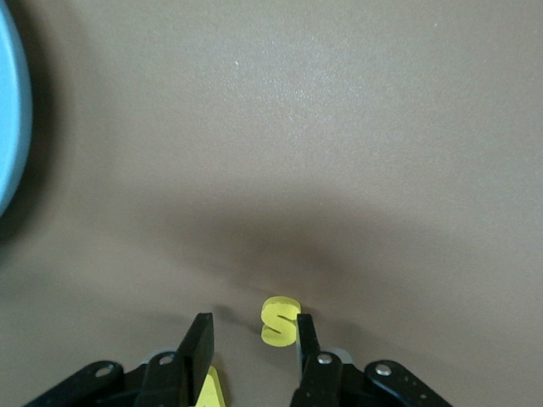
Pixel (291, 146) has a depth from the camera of 161 mm.
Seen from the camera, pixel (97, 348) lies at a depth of 184 mm.
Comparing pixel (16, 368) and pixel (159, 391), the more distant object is pixel (16, 368).
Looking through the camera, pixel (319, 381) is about 100 mm away.
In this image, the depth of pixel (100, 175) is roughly 169 mm.
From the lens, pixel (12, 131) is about 141 mm away.
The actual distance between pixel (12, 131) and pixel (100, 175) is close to 40 mm.
